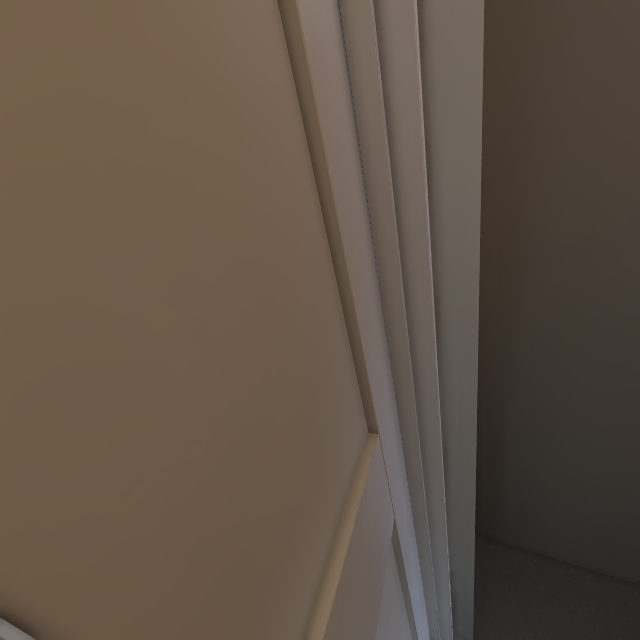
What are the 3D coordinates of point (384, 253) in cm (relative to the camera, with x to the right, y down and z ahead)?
(8.0, -8.2, 31.7)

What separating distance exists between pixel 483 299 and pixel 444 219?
0.388m

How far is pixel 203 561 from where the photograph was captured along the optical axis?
4.50 inches

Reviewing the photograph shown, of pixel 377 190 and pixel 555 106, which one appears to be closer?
pixel 377 190

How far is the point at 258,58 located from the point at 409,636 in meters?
0.974

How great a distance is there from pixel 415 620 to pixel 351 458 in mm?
595

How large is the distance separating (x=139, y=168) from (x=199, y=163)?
0.098ft

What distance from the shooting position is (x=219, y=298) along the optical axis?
0.412 feet

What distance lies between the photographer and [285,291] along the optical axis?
175 mm

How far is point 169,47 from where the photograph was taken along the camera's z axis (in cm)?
10.6

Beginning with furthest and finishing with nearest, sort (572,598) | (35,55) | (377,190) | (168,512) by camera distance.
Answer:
(572,598)
(377,190)
(168,512)
(35,55)

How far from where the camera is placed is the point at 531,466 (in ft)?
2.509

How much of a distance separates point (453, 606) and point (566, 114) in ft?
3.909

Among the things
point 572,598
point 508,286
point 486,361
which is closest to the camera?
point 508,286

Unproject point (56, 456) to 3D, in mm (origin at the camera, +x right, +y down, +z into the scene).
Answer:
(-75, 39, 73)

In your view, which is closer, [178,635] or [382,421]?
[178,635]

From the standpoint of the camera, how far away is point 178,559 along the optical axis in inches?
4.10

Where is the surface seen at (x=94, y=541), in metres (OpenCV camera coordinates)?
(-0.070, 0.069, 0.080)

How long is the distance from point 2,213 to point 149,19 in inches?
3.78

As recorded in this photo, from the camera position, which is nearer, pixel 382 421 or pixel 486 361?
pixel 382 421

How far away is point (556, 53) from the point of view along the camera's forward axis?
0.407 m

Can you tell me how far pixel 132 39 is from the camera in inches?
3.68

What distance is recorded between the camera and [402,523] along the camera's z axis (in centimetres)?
45.1
